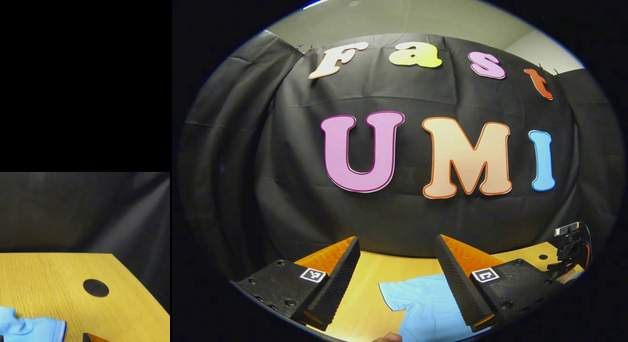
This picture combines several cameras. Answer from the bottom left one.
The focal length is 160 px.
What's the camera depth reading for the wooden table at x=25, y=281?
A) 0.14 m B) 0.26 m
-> B)
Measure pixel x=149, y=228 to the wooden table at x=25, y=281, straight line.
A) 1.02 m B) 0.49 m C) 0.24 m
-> B)
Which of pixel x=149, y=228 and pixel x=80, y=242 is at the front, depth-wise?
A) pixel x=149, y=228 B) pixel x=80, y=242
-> B)
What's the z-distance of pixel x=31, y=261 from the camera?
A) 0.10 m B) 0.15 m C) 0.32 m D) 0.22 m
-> C)
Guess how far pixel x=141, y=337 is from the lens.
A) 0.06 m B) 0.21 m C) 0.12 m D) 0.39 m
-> B)
